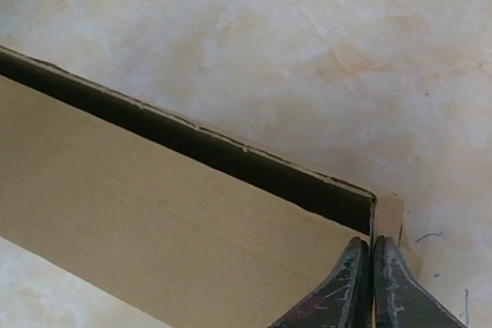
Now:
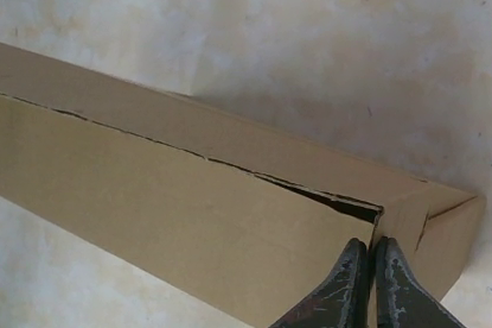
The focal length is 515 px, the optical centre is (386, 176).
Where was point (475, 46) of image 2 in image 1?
[415, 130]
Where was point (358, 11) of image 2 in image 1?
[311, 81]
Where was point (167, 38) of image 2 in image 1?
[110, 72]
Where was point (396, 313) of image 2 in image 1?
on the gripper
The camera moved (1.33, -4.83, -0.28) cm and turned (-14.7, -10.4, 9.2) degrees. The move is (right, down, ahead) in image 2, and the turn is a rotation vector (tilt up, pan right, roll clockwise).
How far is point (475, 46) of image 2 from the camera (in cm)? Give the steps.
Match in image 1: (415, 130)
Lens distortion: small
Corrected for the turn = (415, 130) rotated by (14.7, 10.4, -9.2) degrees = (496, -25)
Parallax in y = -25 - 46 = -71 px
Pixels from centre = -25 - 176 = -201 px
Depth = (focal length · move down - pixels from centre · move ahead) / parallax = (515 · (-4.83) - (-201) · (-0.28)) / (-71) = (-2487.45 - 56.28) / (-71) = -2543.73 / (-71) = 35.8 cm
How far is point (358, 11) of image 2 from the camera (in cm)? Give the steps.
Match in image 1: (311, 81)
Lens distortion: small
Corrected for the turn = (311, 81) rotated by (14.7, 10.4, -9.2) degrees = (376, -56)
Parallax in y = -56 - 11 = -67 px
Pixels from centre = -56 - 176 = -232 px
Depth = (focal length · move down - pixels from centre · move ahead) / parallax = (515 · (-4.83) - (-232) · (-0.28)) / (-67) = (-2487.45 - 64.96) / (-67) = -2552.41 / (-67) = 38.1 cm
